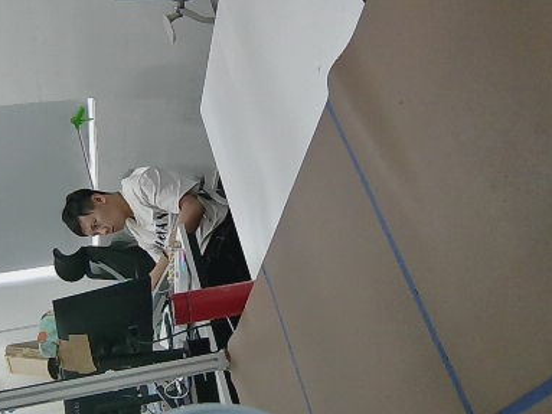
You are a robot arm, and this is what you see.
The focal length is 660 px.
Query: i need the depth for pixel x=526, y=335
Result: 0.534 m
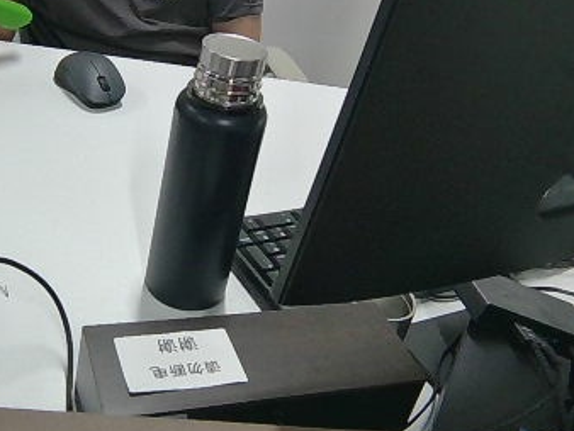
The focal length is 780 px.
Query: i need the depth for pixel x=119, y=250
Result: 0.698 m
